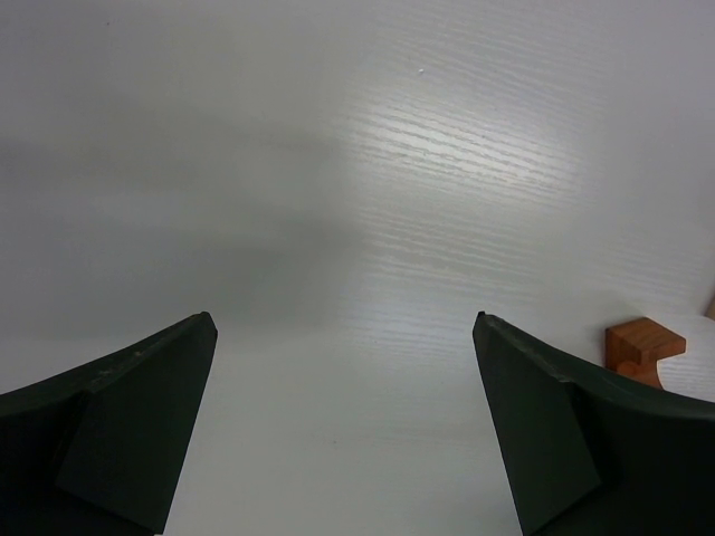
What depth would a depth sensor at the camera report for pixel [370, 89]? (in inches) About 7.9 inches.
Which one's nearer, pixel [115, 472] or pixel [51, 88]? Pixel [115, 472] is nearer.
Estimate depth: pixel [174, 77]. (in inches) It's about 7.3 inches away.
Estimate how far pixel [115, 472] lies from pixel [174, 77] in the physical scene. (in inches) Approximately 6.3 inches.
depth of pixel [406, 122]
(in inches) Depth: 8.2 inches.
